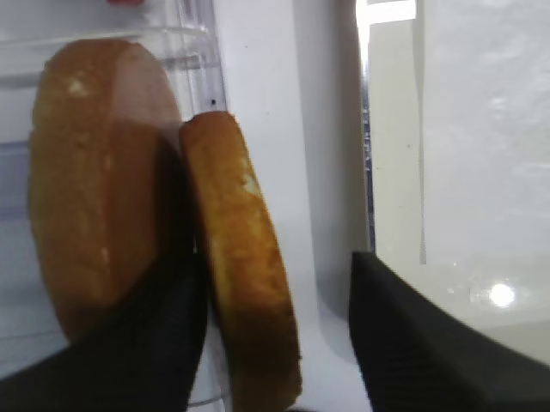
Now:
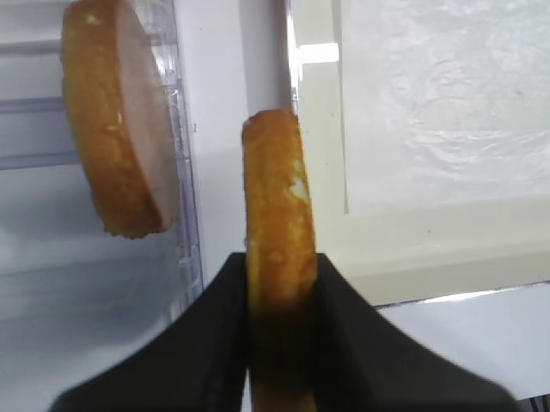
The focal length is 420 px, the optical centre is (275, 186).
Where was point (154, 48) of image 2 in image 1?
[190, 72]
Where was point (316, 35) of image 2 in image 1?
[391, 48]
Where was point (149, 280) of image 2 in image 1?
hidden
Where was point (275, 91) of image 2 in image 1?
[337, 119]
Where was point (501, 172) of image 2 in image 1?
out of view
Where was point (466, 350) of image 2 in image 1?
out of view
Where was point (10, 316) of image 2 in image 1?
hidden
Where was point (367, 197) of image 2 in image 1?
[448, 243]
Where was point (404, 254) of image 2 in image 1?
[490, 307]
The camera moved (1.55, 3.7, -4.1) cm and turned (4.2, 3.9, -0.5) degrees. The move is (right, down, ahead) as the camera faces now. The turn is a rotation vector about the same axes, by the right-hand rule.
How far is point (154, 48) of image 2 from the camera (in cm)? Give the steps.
Match in image 1: (190, 72)
Lens distortion: small
With the camera's turn undone = (190, 72) rotated by (-4.2, -3.9, 0.5) degrees = (162, 102)
Parallax in y = 102 - 48 = 54 px
Pixels from centre = 102 - 186 = -84 px
Depth = (focal length * move down - pixels from centre * move ahead) / parallax = (420 * 3.7 - (-84) * (-4.1)) / 54 = (1554 - 344.4) / 54 = 1209.6 / 54 = 22.4 cm
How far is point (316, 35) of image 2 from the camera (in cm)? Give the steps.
Match in image 1: (391, 48)
Lens distortion: small
With the camera's turn undone = (391, 48) rotated by (-4.2, -3.9, 0.5) degrees = (360, 84)
Parallax in y = 84 - 35 = 49 px
Pixels from centre = 84 - 186 = -102 px
Depth = (focal length * move down - pixels from centre * move ahead) / parallax = (420 * 3.7 - (-102) * (-4.1)) / 49 = (1554 - 418.2) / 49 = 1135.8 / 49 = 23.2 cm
